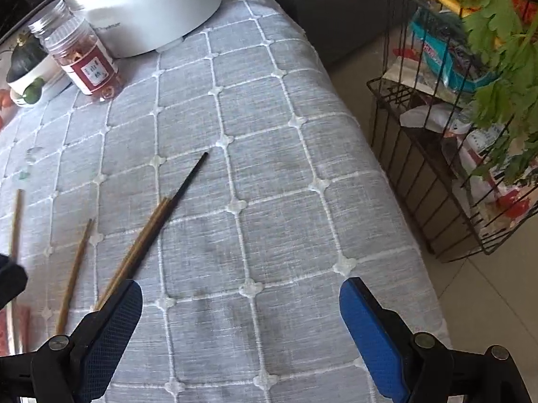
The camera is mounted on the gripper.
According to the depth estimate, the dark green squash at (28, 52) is 0.327 meters from the camera.
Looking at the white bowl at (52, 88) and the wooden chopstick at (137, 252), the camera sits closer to the wooden chopstick.
